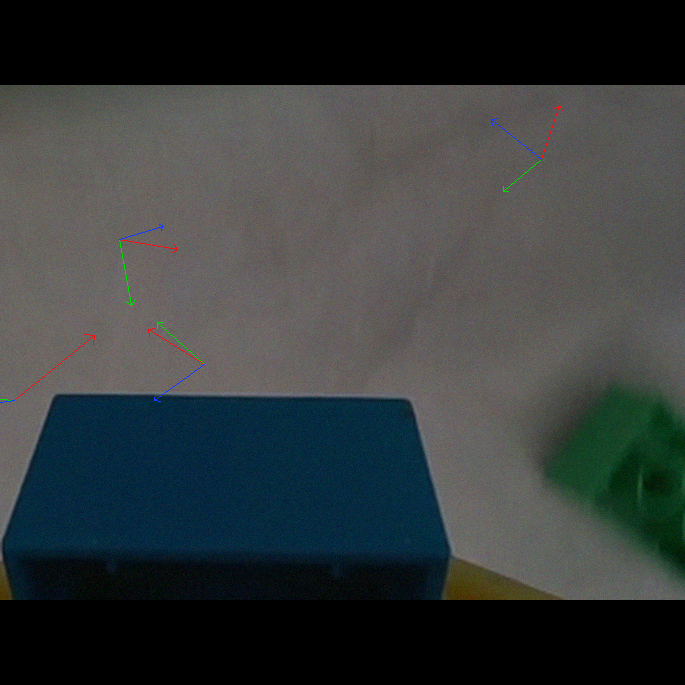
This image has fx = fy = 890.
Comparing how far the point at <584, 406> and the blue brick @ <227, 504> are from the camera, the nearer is the blue brick @ <227, 504>.
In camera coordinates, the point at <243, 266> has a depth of 21.0 centimeters.
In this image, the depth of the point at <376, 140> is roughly 21.6 centimeters.
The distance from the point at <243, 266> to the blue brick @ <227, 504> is 14.4 centimeters.
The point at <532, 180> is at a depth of 23.0 centimeters.
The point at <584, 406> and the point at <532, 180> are 6.0 centimeters apart.
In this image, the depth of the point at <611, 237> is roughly 23.8 centimeters.
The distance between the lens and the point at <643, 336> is 24.5 centimeters.
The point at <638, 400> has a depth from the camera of 22.6 centimeters.
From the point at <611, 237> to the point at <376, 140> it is 6.8 centimeters.
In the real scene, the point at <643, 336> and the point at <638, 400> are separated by 2.5 centimeters, point to point.
